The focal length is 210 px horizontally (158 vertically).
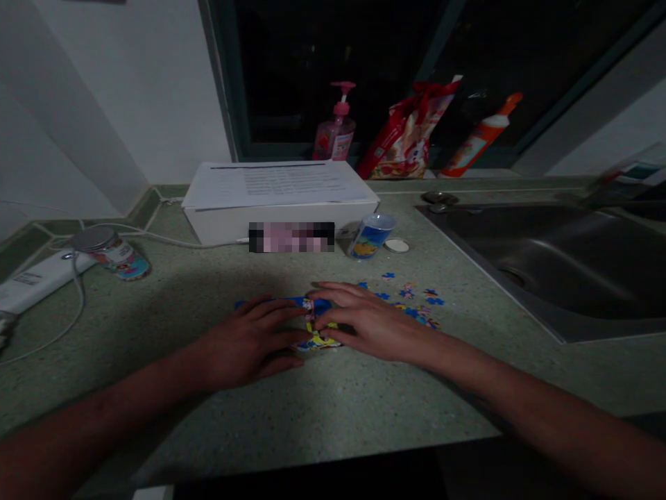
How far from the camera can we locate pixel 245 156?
570 mm

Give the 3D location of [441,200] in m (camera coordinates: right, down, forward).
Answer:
(0.270, -0.167, 0.618)

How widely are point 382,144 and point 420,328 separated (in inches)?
21.94

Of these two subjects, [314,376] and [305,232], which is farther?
[305,232]

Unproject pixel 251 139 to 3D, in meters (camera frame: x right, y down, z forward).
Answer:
(-0.227, -0.409, 0.567)

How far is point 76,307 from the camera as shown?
26.2 centimetres

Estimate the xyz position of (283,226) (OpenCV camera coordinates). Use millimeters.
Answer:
(-99, -62, 415)

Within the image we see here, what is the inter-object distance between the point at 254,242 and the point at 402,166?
455 millimetres

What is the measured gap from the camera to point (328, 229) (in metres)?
0.440

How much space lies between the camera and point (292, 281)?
0.377 m

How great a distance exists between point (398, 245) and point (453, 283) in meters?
0.132

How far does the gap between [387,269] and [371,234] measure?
0.115 metres

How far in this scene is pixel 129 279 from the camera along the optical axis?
1.021 ft

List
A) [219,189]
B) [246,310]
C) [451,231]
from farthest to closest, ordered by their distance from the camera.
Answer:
[451,231] > [219,189] > [246,310]

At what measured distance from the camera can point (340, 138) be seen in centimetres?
51.4

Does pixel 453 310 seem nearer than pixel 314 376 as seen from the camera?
No

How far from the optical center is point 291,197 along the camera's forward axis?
1.236 ft

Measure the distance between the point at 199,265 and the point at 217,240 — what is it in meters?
0.071

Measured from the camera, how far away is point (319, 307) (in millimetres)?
350

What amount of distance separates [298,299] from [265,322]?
0.333ft

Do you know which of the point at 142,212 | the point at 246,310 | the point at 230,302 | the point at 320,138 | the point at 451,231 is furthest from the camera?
the point at 451,231

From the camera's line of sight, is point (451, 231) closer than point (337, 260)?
No

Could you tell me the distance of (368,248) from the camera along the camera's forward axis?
1.342ft
